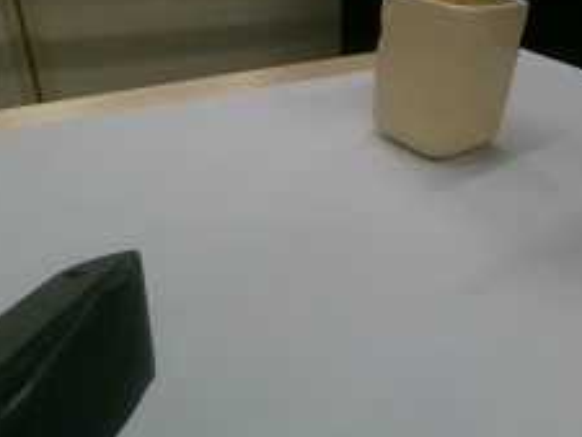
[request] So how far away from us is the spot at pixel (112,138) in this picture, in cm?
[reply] 42.0cm
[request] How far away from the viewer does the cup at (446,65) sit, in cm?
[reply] 36.5cm
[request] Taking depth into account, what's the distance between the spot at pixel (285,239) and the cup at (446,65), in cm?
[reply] 16.2cm
